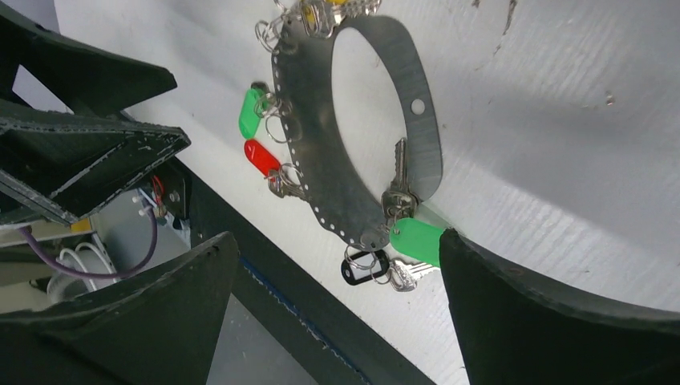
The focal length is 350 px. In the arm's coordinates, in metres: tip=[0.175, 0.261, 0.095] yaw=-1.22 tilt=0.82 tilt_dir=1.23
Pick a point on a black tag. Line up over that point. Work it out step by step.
Black tag: pixel (355, 276)
Spot straight below the gripper: (423, 185)
Gap right in the image: about -0.048 m
Gap up in the image: about -0.086 m
Image right, in the arm's axes = (cos(yaw), sin(yaw)) = (cos(-1.22), sin(-1.22)) = (0.344, -0.939)
Image up, in the arm's axes = (-sin(yaw), cos(yaw)) = (0.939, 0.344)
Move = gap right * image right + gap up * image up = -0.048 * (0.344, -0.939) + (-0.086) * (0.939, 0.344) = (-0.097, 0.015) m
New position = tip + move = (0.175, 0.261) + (-0.097, 0.015) = (0.078, 0.276) m
Distance to move = sqrt((-0.097)^2 + 0.015^2) = 0.098 m
Lined up already (within 0.02 m)? 0.098 >= 0.02, so no
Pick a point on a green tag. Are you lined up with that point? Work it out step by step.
Green tag: pixel (414, 236)
Spot straight below the gripper: (423, 185)
Gap right in the image: about 0.003 m
Gap up in the image: about -0.028 m
Image right, in the arm's axes = (cos(yaw), sin(yaw)) = (cos(-1.22), sin(-1.22)) = (0.344, -0.939)
Image up, in the arm's axes = (-sin(yaw), cos(yaw)) = (0.939, 0.344)
Move = gap right * image right + gap up * image up = 0.003 * (0.344, -0.939) + (-0.028) * (0.939, 0.344) = (-0.025, -0.012) m
New position = tip + move = (0.175, 0.261) + (-0.025, -0.012) = (0.150, 0.249) m
Distance to move = sqrt((-0.025)^2 + (-0.012)^2) = 0.028 m
Lined up (within 0.02 m)? 0.028 >= 0.02, so no
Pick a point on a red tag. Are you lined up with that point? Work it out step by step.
Red tag: pixel (258, 156)
Spot straight below the gripper: (423, 185)
Gap right in the image: about -0.152 m
Gap up in the image: about -0.008 m, ignoring height (the point only appears above the landing spot because of the viewpoint)
Image right, in the arm's axes = (cos(yaw), sin(yaw)) = (cos(-1.22), sin(-1.22)) = (0.344, -0.939)
Image up, in the arm's axes = (-sin(yaw), cos(yaw)) = (0.939, 0.344)
Move = gap right * image right + gap up * image up = -0.152 * (0.344, -0.939) + (-0.008) * (0.939, 0.344) = (-0.060, 0.140) m
New position = tip + move = (0.175, 0.261) + (-0.060, 0.140) = (0.115, 0.401) m
Distance to move = sqrt((-0.060)^2 + 0.140^2) = 0.152 m
Lined up (within 0.02 m)? 0.152 >= 0.02, so no
